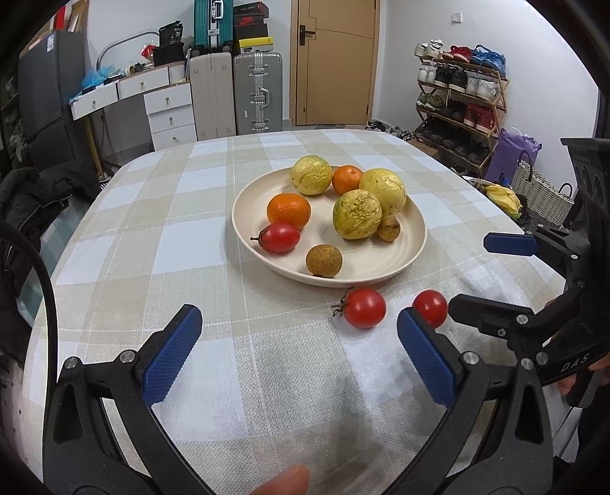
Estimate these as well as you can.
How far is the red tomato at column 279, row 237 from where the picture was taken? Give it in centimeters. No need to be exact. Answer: 22 centimeters
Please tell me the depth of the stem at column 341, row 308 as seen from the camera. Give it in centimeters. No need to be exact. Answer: 18 centimeters
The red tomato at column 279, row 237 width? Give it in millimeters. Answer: 37 millimeters
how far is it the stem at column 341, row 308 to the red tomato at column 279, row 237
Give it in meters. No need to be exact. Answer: 0.09 meters
